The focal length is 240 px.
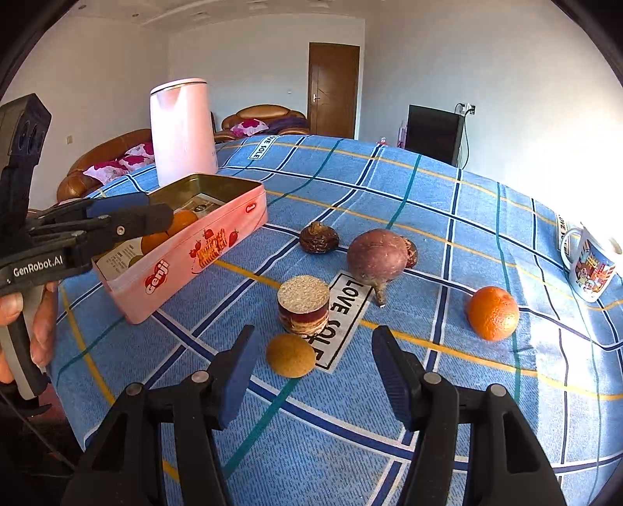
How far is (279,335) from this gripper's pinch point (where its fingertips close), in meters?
0.024

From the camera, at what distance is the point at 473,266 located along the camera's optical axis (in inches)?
8.79

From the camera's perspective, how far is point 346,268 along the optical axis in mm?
217

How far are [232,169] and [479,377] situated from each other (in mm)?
509

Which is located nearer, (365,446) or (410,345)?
(365,446)

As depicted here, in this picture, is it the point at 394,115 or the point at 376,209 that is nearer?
the point at 376,209

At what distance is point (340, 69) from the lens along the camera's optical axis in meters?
3.088

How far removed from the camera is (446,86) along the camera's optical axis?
1.261 meters

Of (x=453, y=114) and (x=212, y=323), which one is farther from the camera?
(x=453, y=114)

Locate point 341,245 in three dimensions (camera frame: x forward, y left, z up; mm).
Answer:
(244, -28, 23)

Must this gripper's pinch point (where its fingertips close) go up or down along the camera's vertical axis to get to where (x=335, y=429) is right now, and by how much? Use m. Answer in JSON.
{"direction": "down", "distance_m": 0.052}

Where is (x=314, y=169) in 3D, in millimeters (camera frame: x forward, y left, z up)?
(396, 0, 173)

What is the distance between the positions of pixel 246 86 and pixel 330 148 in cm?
407.2

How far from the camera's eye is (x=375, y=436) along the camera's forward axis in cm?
10.6

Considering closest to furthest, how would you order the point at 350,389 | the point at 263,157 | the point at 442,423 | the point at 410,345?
1. the point at 442,423
2. the point at 350,389
3. the point at 410,345
4. the point at 263,157

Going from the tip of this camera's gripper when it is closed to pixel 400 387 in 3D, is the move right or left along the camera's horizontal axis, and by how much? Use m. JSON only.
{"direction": "right", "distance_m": 0.029}

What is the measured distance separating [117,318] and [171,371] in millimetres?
88

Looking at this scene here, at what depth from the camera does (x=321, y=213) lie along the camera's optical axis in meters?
0.295

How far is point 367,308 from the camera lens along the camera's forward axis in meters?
0.181

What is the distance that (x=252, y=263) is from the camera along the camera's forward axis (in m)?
0.218

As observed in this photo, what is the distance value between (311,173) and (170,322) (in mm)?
327

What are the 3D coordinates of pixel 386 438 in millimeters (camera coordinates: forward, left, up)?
(104, -40, -95)

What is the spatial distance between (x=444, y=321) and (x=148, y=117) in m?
4.389

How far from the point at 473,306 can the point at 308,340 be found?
13.2 cm

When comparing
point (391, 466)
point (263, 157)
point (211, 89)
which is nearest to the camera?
point (391, 466)

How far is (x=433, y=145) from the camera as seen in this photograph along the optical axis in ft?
4.699

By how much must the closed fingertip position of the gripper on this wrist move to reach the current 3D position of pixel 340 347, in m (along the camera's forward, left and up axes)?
(0.024, -0.016, -0.016)
